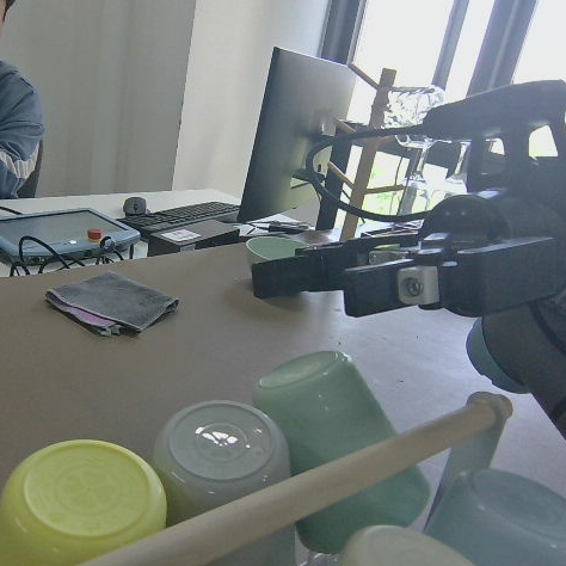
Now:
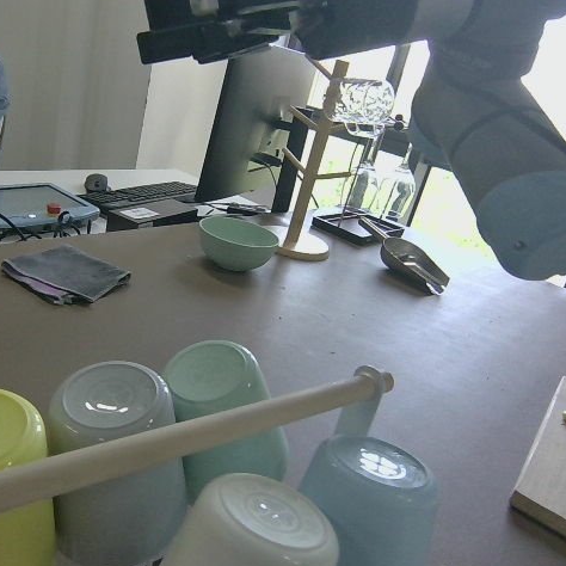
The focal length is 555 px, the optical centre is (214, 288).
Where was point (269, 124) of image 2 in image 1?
[311, 139]
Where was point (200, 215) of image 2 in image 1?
[241, 235]
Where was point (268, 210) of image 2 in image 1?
[311, 227]
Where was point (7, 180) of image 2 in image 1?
[47, 207]
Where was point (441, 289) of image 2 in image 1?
hidden
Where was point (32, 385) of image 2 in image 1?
[83, 426]
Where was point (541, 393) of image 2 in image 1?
out of view
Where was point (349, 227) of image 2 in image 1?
hidden
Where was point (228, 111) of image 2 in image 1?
[271, 127]
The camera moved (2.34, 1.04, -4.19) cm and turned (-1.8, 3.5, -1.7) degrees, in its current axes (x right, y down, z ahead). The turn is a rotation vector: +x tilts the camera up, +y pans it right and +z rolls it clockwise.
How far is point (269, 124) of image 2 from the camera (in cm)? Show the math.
Match in image 1: (311, 139)
Lens distortion: small
Without the rotation = (311, 139) rotated by (1.8, -3.5, 1.7) degrees = (282, 124)
Parallax in x = 282 - 269 = 13 px
Pixels from centre = 282 - 214 = 68 px
Depth = (focal length * move right - pixels from centre * move ahead) / parallax = (555 * 2.34 - 68 * (-4.19)) / 13 = (1298.7 - (-284.92)) / 13 = 1583.62 / 13 = 121.8 cm
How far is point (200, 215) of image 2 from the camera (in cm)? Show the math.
Match in image 1: (241, 235)
Lens distortion: small
Without the rotation = (241, 235) rotated by (1.8, -3.5, 1.7) degrees = (209, 218)
Parallax in x = 209 - 200 = 9 px, too small to triangulate
Estimated depth: about 125.9 cm
